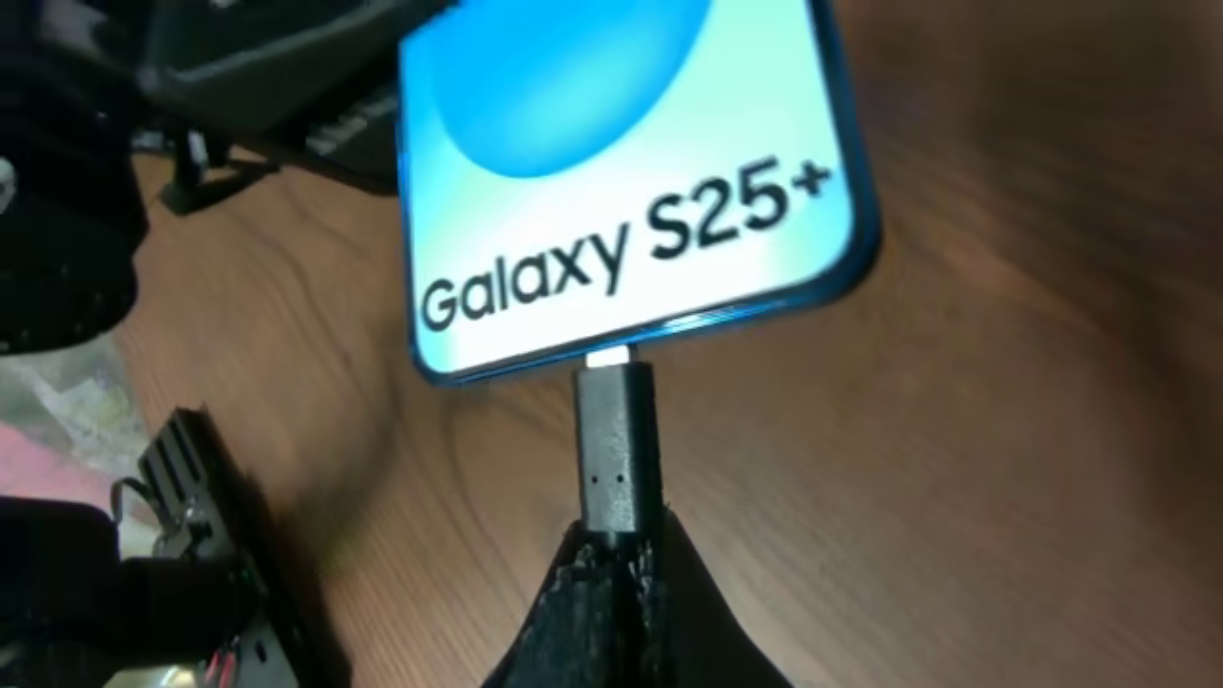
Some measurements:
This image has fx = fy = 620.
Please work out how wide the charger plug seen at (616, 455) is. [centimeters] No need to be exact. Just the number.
1
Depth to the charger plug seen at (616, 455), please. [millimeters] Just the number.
86
